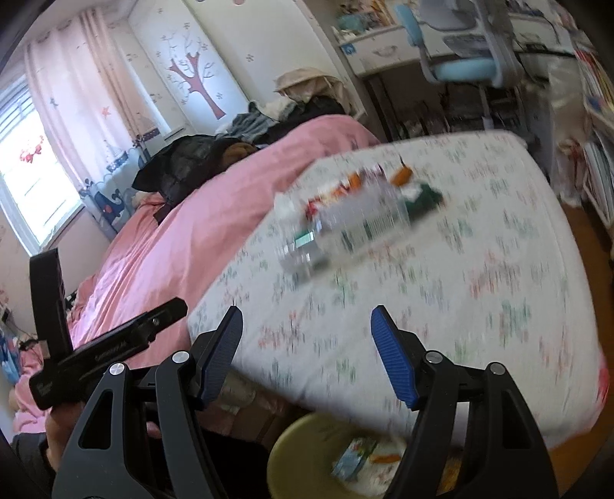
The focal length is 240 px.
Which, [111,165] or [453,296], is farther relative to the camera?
[111,165]

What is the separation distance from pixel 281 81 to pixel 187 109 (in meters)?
0.973

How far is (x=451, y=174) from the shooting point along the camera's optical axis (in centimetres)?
29.7

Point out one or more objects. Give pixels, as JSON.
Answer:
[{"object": "window", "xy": [27, 184]}]

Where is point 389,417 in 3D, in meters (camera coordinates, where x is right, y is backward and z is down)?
(0.060, -0.131, 0.121)

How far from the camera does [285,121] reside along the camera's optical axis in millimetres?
920

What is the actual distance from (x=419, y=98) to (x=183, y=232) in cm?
163.1

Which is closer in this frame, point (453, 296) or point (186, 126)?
point (453, 296)

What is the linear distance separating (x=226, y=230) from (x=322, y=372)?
34.9 centimetres

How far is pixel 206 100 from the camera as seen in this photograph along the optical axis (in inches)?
52.53

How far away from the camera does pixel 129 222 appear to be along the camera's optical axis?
1.103 meters

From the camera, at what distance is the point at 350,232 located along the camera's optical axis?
0.828 ft

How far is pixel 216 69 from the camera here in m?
1.112

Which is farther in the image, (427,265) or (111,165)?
(111,165)

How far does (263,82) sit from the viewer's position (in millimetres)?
1124

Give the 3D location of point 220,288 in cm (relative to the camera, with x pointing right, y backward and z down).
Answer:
(-13.3, -35.0, 6.0)

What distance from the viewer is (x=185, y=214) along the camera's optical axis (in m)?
0.645

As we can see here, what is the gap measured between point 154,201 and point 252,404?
4.014 ft
